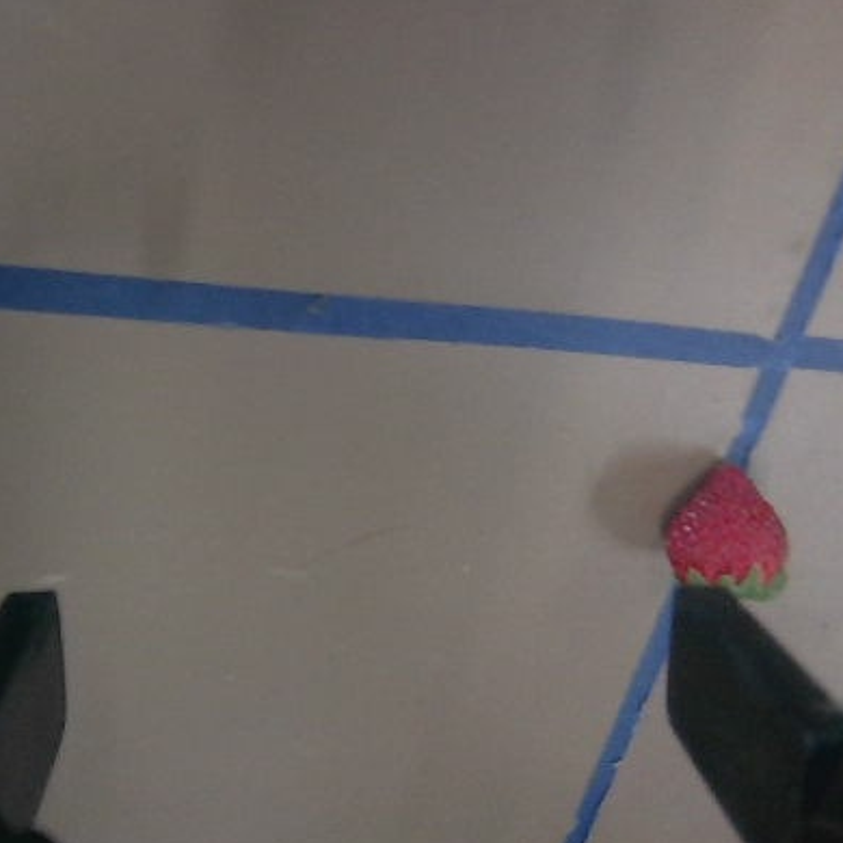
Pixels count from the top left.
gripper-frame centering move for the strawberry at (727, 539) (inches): right: 4.1, then down: 1.2
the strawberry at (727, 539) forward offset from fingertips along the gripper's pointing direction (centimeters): 10.9
